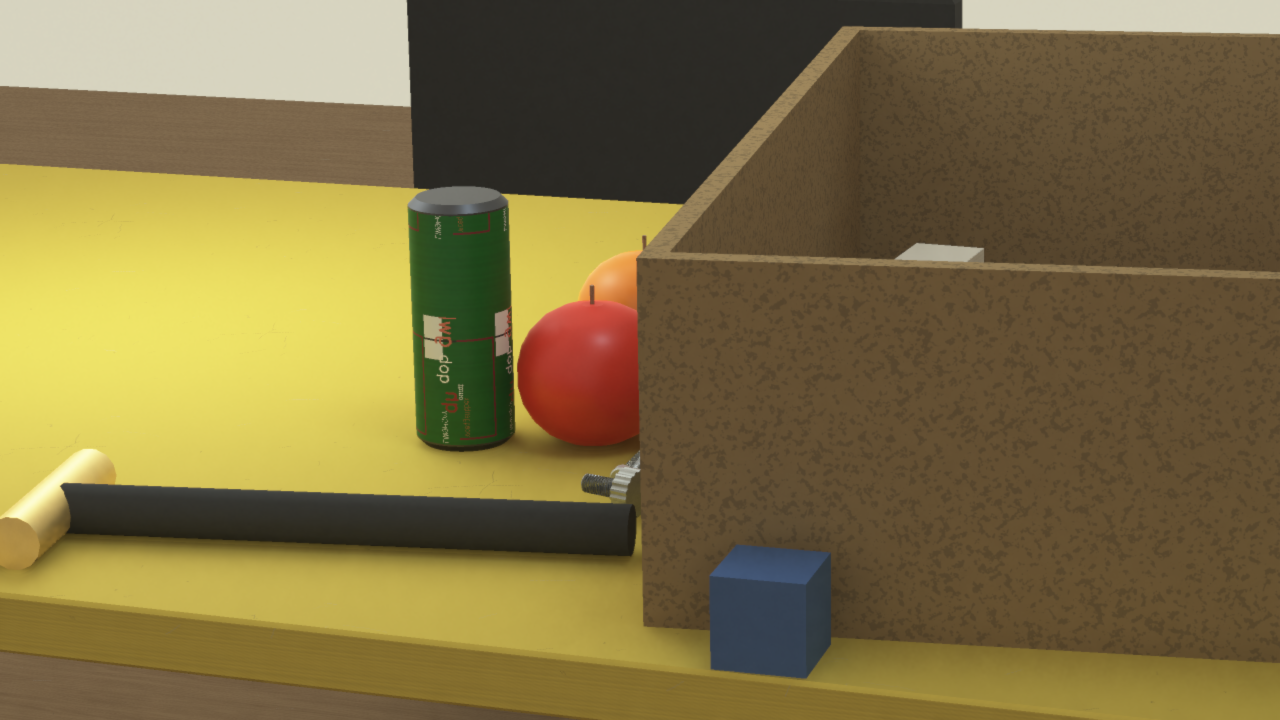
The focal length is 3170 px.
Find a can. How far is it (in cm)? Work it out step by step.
Location: (462, 318)
Edge pixels: (457, 186), (466, 451)
Apparent size = √((466 - 457)² + (451 - 186)²) = 265 px
Physical size ≈ 14.0 cm
Distance from the camera = focal length × physical size / apparent size = 3170 × 14.0 / 265 = 167.5 cm
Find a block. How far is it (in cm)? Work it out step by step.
Location: (770, 611)
Edge pixels: (770, 547), (770, 674)
Apparent size = 674 - 547 = 127 px
Physical size ≈ 5.7 cm
Distance from the camera = focal length × physical size / apparent size = 3170 × 5.7 / 127 = 142.3 cm
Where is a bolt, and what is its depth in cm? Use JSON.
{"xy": [616, 487], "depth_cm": 156.0}
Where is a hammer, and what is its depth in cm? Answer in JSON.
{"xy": [300, 517], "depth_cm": 152.3}
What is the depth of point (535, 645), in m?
1.398
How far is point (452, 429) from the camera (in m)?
1.672
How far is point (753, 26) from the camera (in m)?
3.113
